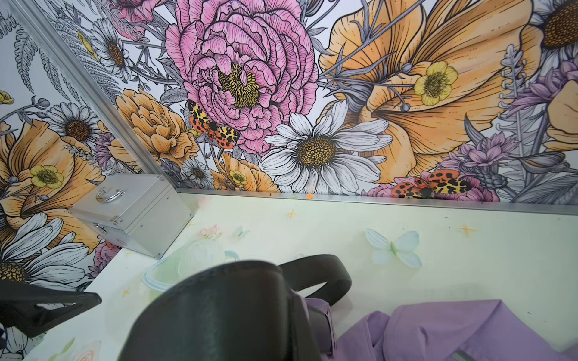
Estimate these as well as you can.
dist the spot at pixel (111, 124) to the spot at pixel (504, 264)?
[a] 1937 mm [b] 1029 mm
b
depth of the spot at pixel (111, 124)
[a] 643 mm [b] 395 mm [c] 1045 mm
a
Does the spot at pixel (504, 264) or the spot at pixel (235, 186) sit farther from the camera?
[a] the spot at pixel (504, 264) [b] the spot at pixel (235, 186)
b
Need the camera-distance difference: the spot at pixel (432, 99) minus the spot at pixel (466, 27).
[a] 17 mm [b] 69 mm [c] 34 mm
b
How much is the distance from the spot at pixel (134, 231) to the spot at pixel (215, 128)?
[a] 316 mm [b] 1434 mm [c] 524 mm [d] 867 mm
a
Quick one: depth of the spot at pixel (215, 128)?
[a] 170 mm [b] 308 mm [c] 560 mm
c
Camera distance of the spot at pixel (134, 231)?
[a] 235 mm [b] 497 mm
b
